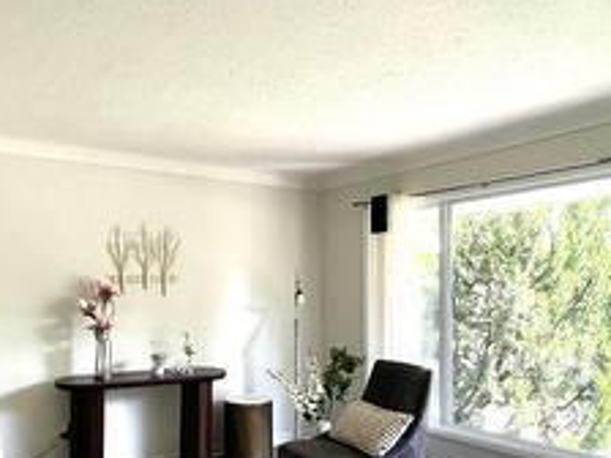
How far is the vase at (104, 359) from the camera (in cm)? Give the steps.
Edge pixels: (104, 329), (104, 382)
Real span ≈ 37.2 cm
Apparent span = 382 - 329 = 53 px
Focal length ≈ 570 px
Distance = focal length * real span / apparent span = 570 * 37.2 / 53 = 400.1 cm
